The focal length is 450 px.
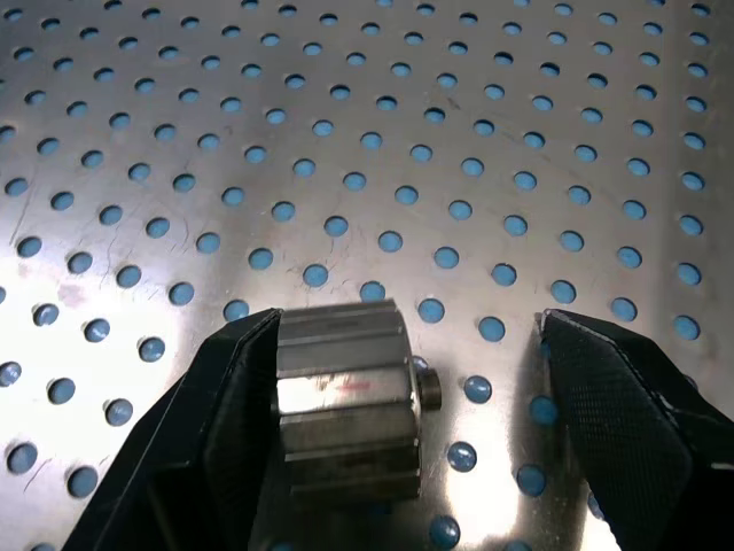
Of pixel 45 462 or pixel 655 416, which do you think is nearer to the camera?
pixel 655 416

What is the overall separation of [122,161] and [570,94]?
13.7 cm

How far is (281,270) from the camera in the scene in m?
0.117

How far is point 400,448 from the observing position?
8.0 cm

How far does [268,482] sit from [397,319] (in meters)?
0.045

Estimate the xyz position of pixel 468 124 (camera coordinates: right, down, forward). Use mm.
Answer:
(32, -45, 135)

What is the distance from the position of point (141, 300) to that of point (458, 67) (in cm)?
11.7

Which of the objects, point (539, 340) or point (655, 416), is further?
point (539, 340)

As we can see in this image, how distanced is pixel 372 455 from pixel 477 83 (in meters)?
0.116

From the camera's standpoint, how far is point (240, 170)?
129mm

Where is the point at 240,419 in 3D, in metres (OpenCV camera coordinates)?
(-0.020, 0.024, 0.076)

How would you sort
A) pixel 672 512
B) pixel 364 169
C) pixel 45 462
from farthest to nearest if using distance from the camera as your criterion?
pixel 364 169 > pixel 45 462 > pixel 672 512

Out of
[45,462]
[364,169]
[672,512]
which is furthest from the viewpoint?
[364,169]

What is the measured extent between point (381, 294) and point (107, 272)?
0.232ft

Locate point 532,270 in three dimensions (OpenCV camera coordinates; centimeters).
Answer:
(4.4, -0.1, 11.6)

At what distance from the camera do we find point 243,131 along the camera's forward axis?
13.5cm

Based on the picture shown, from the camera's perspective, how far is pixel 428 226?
12.1 cm

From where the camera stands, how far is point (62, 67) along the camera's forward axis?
145mm

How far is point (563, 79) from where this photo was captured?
0.142 meters

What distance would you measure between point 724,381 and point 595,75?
0.099m

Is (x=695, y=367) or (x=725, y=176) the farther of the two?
(x=725, y=176)

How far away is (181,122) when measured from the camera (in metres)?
0.136

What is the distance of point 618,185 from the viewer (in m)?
0.126
